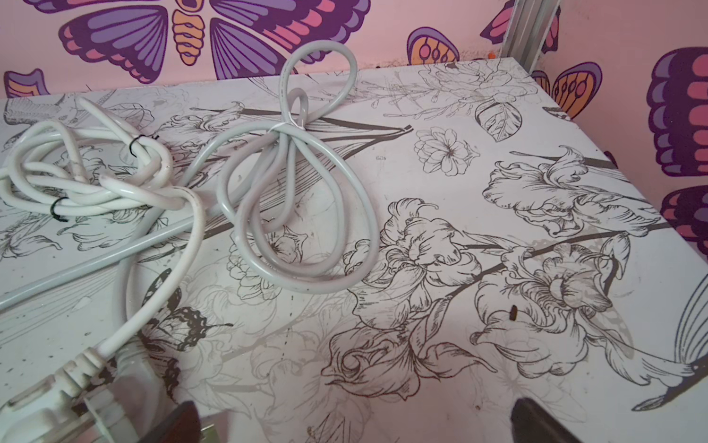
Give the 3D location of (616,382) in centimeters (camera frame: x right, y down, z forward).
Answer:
(14.0, 8.0, 16.6)

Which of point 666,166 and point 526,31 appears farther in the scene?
point 526,31

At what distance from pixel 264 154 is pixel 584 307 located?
0.845ft

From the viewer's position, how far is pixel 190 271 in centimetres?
21.2

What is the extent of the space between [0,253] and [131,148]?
0.357ft

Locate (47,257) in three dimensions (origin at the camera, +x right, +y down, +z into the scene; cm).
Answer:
(-21.3, 2.4, 22.0)

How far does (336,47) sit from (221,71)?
17.7 centimetres

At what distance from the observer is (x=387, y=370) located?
171 mm

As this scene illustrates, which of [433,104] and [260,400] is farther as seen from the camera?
[433,104]

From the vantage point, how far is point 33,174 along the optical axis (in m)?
0.255

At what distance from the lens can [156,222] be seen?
0.783 ft

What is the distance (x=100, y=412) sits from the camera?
130mm

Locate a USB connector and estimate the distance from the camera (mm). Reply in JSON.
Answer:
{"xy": [211, 438], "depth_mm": 147}

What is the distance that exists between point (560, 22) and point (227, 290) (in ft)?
1.462

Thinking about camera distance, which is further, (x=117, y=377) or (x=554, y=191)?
(x=554, y=191)

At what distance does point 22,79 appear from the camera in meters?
0.380

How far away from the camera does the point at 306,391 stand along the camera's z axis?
0.165 meters

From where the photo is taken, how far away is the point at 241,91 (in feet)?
1.189
